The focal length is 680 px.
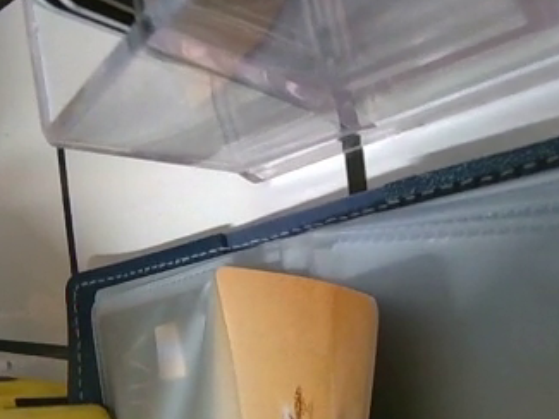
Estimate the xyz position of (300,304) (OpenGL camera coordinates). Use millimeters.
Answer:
(3, -15, -105)

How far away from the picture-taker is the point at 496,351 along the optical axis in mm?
86

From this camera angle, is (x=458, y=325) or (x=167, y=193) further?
(x=167, y=193)

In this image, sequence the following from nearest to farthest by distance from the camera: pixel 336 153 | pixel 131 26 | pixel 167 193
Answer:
pixel 131 26
pixel 336 153
pixel 167 193

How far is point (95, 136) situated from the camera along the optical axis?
3.14 inches

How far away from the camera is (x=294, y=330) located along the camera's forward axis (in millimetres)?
106

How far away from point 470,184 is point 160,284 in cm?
7.7

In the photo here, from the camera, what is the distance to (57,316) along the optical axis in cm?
18.9

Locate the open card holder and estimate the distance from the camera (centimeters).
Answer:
(513, 177), 8.5 centimeters

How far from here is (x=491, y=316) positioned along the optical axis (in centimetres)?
8.6

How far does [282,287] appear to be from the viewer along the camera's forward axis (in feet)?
0.358

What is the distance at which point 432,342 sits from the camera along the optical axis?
9.3cm

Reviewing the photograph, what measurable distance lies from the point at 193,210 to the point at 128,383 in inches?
1.76

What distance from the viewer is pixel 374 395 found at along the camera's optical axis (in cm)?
10.1

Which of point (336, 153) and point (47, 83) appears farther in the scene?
point (47, 83)

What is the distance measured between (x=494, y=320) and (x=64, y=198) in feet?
0.421

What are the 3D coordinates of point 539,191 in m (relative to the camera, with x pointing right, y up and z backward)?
(0.032, 0.002, -0.081)

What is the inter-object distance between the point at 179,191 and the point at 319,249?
44 mm
